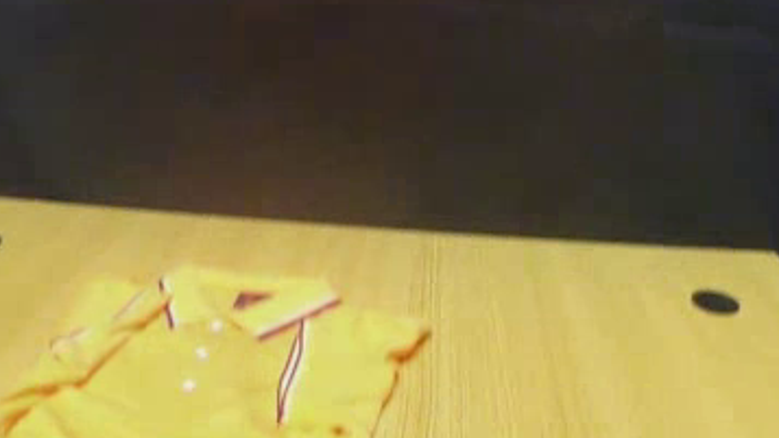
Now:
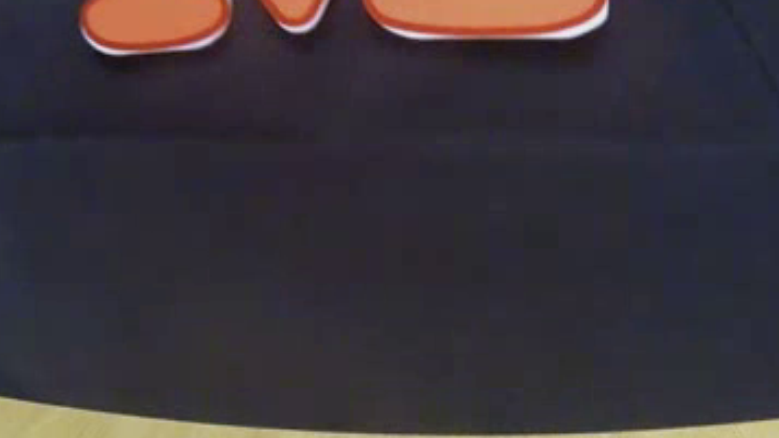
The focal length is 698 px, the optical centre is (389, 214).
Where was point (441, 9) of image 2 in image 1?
out of view
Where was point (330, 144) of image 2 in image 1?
out of view
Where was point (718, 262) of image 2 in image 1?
[590, 98]
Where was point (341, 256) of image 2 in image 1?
[333, 75]
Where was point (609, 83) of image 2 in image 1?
out of view
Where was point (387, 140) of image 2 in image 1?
out of view
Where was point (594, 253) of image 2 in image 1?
[504, 83]
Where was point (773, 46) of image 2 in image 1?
out of view
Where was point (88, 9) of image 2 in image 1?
out of view
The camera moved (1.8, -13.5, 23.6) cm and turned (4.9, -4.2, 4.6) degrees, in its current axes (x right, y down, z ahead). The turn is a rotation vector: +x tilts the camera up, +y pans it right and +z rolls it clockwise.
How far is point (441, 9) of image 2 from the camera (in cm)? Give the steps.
In image 1: out of view, so can't triangulate
Depth by eye: about 40.7 cm
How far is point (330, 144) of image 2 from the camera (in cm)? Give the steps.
In image 1: out of view, so can't triangulate
Depth by eye: about 46.3 cm
